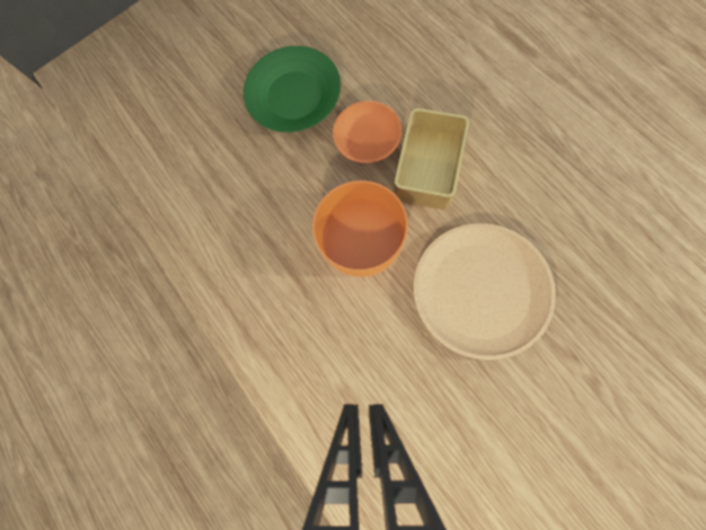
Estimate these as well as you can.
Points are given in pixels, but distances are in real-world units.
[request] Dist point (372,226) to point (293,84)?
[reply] Approx. 25.6 centimeters.
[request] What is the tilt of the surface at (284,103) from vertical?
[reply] Approx. 90 deg.
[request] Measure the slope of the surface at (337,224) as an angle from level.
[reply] Approx. 0 deg.
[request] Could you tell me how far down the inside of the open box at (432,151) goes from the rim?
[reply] Approx. 3.9 centimeters.
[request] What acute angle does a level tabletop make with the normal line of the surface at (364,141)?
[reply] Approx. 90 deg.
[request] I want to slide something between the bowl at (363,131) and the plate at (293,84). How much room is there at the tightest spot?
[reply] Approx. 1.7 centimeters.
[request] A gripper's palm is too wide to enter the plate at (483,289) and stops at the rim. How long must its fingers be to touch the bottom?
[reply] Approx. 1.2 centimeters.
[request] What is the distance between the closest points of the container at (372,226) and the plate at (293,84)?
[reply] Approx. 11.6 centimeters.
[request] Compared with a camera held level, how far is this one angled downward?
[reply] Approx. 76 deg.
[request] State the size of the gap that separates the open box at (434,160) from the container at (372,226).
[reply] Approx. 1.4 centimeters.
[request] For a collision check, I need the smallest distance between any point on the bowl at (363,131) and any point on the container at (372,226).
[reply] Approx. 4.1 centimeters.
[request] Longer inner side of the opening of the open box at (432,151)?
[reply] Approx. 10.9 centimeters.
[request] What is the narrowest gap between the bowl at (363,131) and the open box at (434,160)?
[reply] Approx. 0.6 centimeters.
